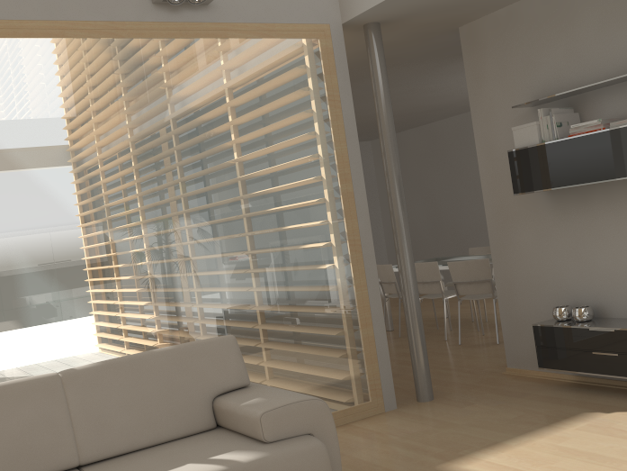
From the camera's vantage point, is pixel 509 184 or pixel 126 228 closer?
pixel 126 228

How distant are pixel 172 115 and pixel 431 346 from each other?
4.04 metres

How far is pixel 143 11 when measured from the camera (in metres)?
4.84

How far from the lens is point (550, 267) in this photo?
18.4 ft

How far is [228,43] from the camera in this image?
5098 millimetres

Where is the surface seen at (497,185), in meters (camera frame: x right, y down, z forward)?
(1.39, -0.37, 5.96)

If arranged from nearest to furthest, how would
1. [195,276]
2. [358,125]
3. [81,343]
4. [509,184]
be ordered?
[81,343] → [195,276] → [509,184] → [358,125]

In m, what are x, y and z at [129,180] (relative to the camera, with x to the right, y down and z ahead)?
(-1.08, -0.32, 4.74)

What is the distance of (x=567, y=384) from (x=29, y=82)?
13.0 feet

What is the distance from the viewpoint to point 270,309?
513cm

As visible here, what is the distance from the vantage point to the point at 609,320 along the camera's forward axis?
510 centimetres

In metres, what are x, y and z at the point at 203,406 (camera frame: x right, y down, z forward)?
(-0.53, 0.83, 3.91)

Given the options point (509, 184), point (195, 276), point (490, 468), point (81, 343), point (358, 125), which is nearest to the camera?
point (490, 468)

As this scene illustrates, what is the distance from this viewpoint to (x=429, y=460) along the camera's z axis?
429 centimetres

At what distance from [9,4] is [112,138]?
90cm

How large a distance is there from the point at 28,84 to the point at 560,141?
3.19 meters

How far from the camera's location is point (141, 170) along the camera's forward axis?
188 inches

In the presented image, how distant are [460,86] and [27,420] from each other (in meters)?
6.75

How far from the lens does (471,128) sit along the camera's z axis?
11723mm

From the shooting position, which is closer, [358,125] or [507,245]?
[507,245]

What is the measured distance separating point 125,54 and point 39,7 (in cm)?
53

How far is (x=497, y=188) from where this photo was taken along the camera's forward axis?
5958 millimetres
